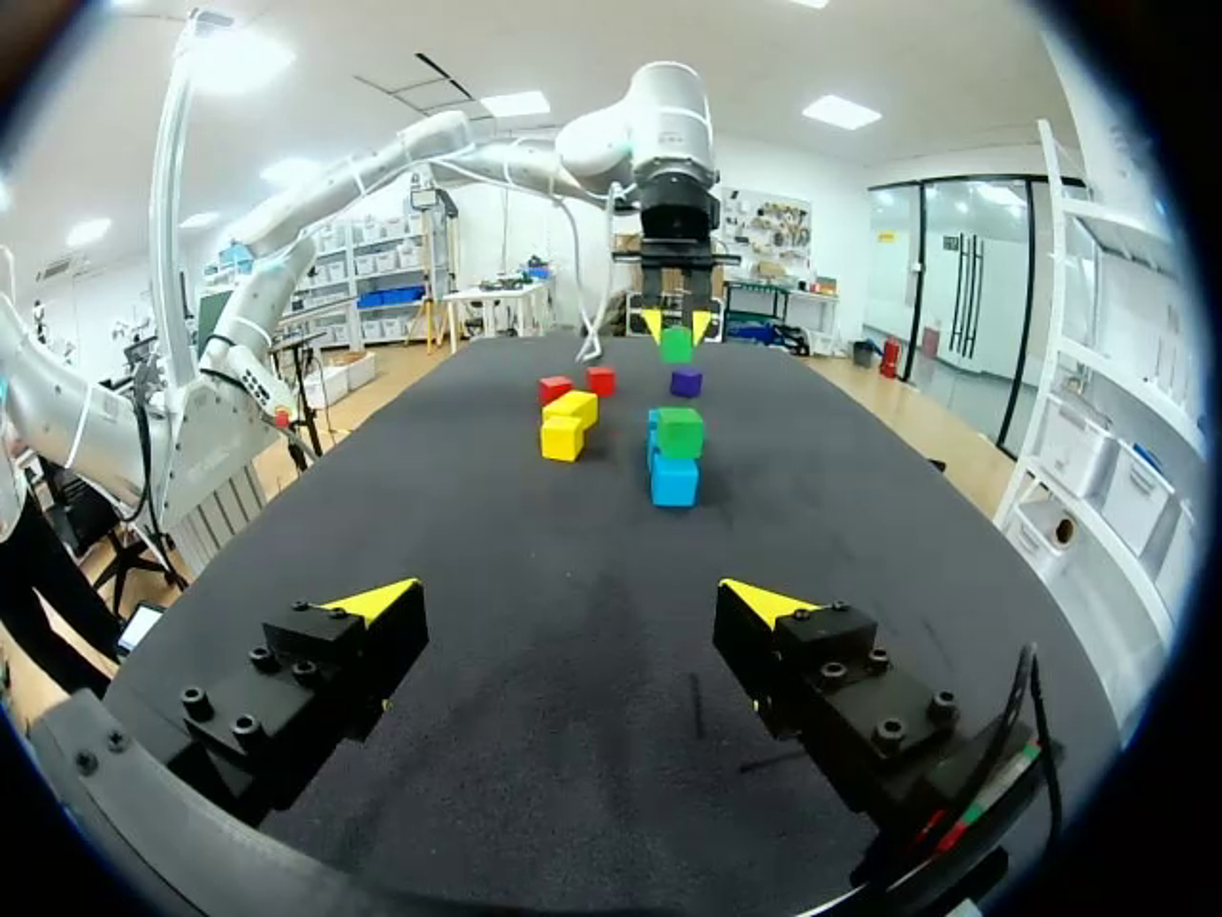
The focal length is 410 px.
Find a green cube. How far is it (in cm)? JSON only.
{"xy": [680, 428], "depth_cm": 28.9}
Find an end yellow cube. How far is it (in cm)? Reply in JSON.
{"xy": [562, 434], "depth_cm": 35.2}
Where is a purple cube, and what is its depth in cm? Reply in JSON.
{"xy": [684, 381], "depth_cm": 50.6}
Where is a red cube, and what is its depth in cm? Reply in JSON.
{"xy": [600, 377], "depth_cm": 50.3}
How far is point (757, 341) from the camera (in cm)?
400.5
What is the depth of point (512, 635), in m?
0.189
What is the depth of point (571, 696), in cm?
15.7
